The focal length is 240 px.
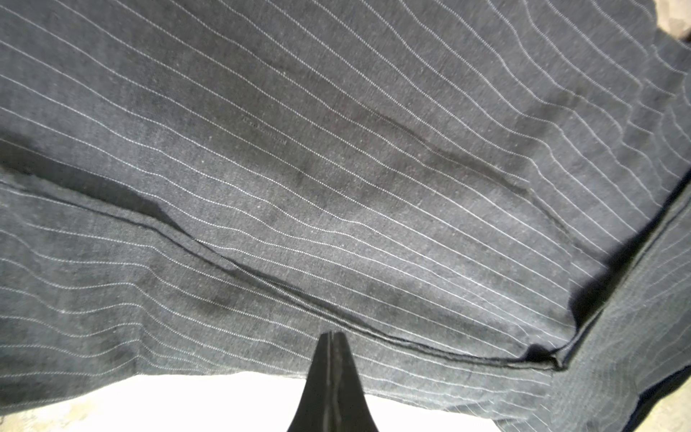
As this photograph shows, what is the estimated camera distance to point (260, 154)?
130 mm

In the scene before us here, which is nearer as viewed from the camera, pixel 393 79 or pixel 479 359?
pixel 393 79

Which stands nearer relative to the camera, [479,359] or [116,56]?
[116,56]

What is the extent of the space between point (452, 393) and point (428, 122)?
0.190 m

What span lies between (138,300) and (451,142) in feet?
0.663

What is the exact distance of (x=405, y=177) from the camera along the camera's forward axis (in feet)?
0.466

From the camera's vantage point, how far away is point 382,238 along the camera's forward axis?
0.151 metres

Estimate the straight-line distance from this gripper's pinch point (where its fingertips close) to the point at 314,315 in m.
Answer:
0.065

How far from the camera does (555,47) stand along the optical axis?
140 mm

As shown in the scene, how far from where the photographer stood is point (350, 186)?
0.455 feet

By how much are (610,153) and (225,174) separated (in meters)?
0.261

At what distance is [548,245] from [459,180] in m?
0.087

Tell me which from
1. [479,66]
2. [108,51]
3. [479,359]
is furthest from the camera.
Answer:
[479,359]

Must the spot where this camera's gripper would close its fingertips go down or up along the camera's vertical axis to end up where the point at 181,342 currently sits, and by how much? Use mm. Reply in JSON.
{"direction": "down", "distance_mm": 24}

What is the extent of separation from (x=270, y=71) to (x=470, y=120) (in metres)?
0.119

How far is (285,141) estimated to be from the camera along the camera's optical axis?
0.131 meters

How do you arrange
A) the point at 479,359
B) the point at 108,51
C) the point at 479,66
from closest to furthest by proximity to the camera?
the point at 108,51 → the point at 479,66 → the point at 479,359

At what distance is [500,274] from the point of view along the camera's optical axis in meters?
0.168

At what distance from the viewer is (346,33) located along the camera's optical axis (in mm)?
121

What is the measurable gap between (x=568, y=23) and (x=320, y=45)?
0.143m

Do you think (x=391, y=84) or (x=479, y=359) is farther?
(x=479, y=359)

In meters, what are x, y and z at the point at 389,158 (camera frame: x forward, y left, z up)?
(0.140, -0.033, 0.028)

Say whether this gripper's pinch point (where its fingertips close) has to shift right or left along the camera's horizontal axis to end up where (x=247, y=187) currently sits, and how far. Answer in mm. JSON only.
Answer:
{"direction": "left", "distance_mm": 46}

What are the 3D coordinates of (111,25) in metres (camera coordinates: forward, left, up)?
(0.104, 0.095, 0.074)

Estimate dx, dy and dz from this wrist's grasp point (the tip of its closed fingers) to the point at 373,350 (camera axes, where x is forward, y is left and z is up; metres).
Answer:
(0.069, -0.028, -0.038)

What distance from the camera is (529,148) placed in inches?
6.25

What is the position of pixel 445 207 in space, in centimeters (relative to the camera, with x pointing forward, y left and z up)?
(14.8, -6.9, 0.1)
